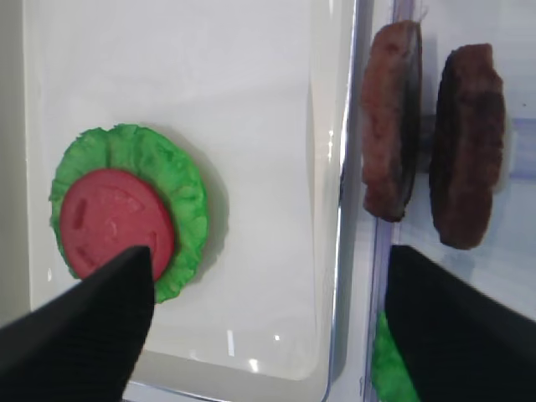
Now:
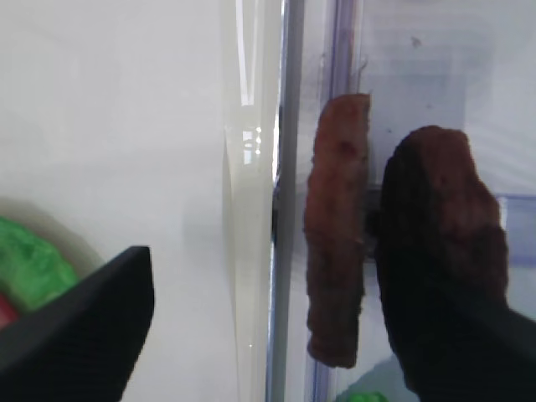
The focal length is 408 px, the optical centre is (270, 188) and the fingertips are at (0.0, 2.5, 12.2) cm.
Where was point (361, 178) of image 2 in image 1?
[400, 67]
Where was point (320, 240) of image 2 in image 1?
[369, 107]
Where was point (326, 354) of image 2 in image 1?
[376, 205]
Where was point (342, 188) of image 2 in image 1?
[386, 72]
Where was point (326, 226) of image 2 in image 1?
[374, 97]
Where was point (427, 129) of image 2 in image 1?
[463, 47]
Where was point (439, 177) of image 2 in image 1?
[460, 67]
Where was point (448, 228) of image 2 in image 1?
[460, 93]
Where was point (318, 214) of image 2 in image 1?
[369, 91]
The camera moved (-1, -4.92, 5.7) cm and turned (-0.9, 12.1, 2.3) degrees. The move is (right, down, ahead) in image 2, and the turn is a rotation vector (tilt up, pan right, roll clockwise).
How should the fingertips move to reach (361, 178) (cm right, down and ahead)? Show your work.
In image 1: (400, 67)
Lens distortion: small
Corrected for the turn = (400, 67) rotated by (0.9, -12.1, -2.3) degrees = (305, 62)
Shift in y = 62 - 178 = -116 px
Pixels from centre = 62 - 188 = -126 px
Depth = (focal length * move down - pixels from centre * move ahead) / shift = (408 * (-4.92) - (-126) * 5.7) / (-116) = (-2007.36 - (-718.2)) / (-116) = -1289.16 / (-116) = 11.1 cm
Right of the camera = (x - centre x) * depth / focal length = (361 - 270) * 11.1 / 408 = 2.5 cm
Down from the camera = (y - centre y) * depth / focal length = (178 - 188) * 11.1 / 408 = -0.3 cm
From the fingertips = (right, down, depth) - fingertips = (2.5, -0.3, 11.1) - (0.0, 2.5, 12.2) = (2.5, -2.8, -1.1) cm
Is that point where the fingertips would close? no
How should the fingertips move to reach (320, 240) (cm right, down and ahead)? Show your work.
In image 1: (369, 107)
Lens distortion: small
Corrected for the turn = (369, 107) rotated by (0.9, -12.1, -2.3) degrees = (278, 100)
Shift in y = 100 - 240 = -140 px
Pixels from centre = 100 - 188 = -88 px
Depth = (focal length * move down - pixels from centre * move ahead) / shift = (408 * (-4.92) - (-88) * 5.7) / (-140) = (-2007.36 - (-501.6)) / (-140) = -1505.76 / (-140) = 10.8 cm
Right of the camera = (x - centre x) * depth / focal length = (320 - 270) * 10.8 / 408 = 1.3 cm
Down from the camera = (y - centre y) * depth / focal length = (240 - 188) * 10.8 / 408 = 1.4 cm
From the fingertips = (right, down, depth) - fingertips = (1.3, 1.4, 10.8) - (0.0, 2.5, 12.2) = (1.3, -1.1, -1.4) cm
Is that point where the fingertips would close? maybe
